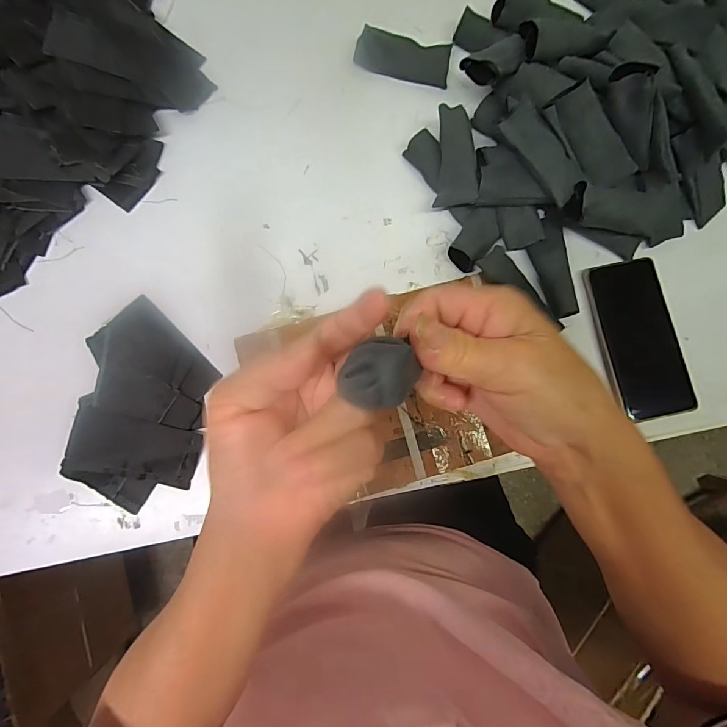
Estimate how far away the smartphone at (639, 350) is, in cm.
39.7
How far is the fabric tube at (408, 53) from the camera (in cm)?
42.4
